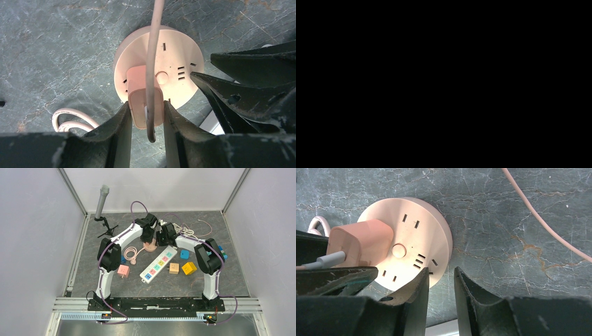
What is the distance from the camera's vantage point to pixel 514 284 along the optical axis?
157 mm

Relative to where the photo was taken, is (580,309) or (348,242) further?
(348,242)

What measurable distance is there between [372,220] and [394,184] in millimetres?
67

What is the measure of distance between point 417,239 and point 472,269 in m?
0.069

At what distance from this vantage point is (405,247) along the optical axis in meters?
0.152

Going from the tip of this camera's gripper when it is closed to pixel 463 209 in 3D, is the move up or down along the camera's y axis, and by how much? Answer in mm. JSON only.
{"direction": "up", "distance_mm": 62}

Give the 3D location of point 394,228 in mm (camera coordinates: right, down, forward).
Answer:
(-48, -24, 148)

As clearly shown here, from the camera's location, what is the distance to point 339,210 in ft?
0.712

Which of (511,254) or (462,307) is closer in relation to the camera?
(462,307)

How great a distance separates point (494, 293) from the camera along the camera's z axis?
0.165 m

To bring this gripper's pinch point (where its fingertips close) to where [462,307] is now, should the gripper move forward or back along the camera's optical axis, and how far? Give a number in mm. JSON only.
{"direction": "back", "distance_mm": 65}

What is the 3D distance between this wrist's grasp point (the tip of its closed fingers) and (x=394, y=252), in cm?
5.1

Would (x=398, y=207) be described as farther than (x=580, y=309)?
Yes

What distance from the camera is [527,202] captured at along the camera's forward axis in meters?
0.136

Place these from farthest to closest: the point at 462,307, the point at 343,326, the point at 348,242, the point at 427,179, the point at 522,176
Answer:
the point at 427,179
the point at 522,176
the point at 348,242
the point at 462,307
the point at 343,326

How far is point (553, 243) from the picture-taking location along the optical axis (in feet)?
0.454

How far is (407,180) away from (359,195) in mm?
76

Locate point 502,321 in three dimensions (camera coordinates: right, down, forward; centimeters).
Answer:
(1.5, 1.7, 3.8)

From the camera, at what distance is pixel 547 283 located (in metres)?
0.146

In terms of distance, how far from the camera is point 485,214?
153 millimetres

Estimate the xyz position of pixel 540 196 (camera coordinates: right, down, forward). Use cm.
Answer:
(8.8, -5.0, 13.5)

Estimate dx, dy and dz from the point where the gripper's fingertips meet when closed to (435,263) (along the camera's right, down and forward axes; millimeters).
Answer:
(-5, -6, 0)

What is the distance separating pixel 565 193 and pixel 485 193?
0.067 metres

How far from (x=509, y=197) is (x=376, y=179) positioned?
158 mm

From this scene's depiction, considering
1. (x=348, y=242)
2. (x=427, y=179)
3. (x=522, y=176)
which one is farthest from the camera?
(x=427, y=179)

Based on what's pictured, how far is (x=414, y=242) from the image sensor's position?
5.86 inches

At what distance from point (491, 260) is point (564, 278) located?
0.224 feet
